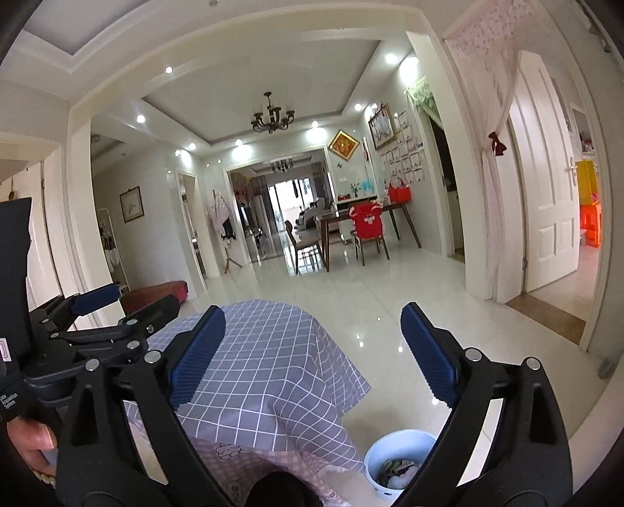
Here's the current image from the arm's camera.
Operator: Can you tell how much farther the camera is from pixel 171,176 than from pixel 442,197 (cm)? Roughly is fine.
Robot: By about 65 centimetres.
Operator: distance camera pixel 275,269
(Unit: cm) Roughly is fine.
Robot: Close to 382 centimetres.
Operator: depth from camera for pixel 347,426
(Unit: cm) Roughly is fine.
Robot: The camera is 84 centimetres from pixel 347,426.
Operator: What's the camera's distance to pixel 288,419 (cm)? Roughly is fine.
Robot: 33 centimetres from the camera.
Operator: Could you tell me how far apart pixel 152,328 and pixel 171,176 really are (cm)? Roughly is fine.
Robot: Somewhere around 378 centimetres.
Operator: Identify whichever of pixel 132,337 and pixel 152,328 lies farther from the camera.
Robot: Pixel 152,328 is the more distant one.
